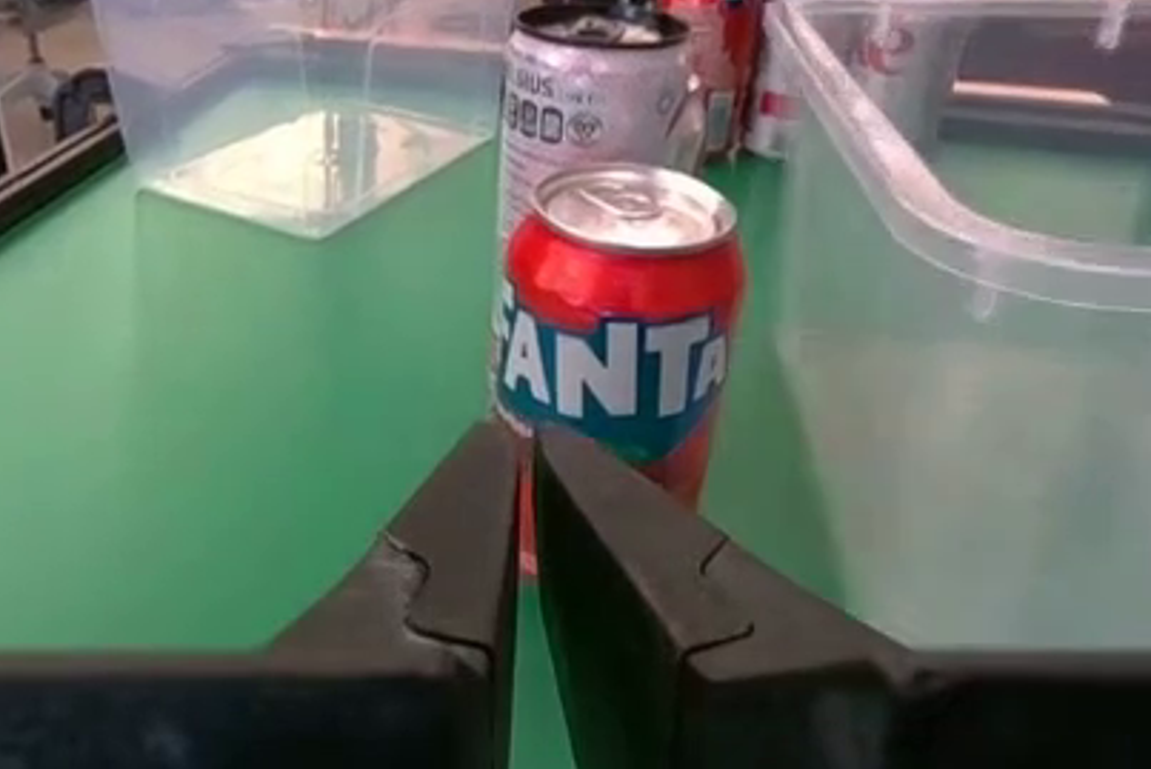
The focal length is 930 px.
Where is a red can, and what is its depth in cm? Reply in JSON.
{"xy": [621, 293], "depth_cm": 22.4}
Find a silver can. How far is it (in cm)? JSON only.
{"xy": [595, 61], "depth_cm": 26.1}
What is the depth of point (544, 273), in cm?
23.2
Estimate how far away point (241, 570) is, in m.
0.286
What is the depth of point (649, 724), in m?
0.065
